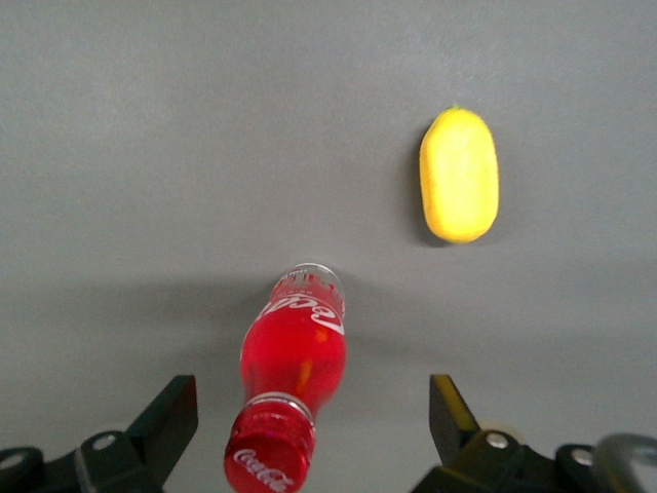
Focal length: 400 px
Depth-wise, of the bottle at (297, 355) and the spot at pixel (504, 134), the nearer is the bottle at (297, 355).
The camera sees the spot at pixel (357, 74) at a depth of 27.1 centimeters.
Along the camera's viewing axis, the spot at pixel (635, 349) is 30.4 centimeters out.
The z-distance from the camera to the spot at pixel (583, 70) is 27.0 centimeters.
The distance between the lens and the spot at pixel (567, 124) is 27.6 centimeters.
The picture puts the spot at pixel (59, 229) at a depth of 28.7 centimeters.
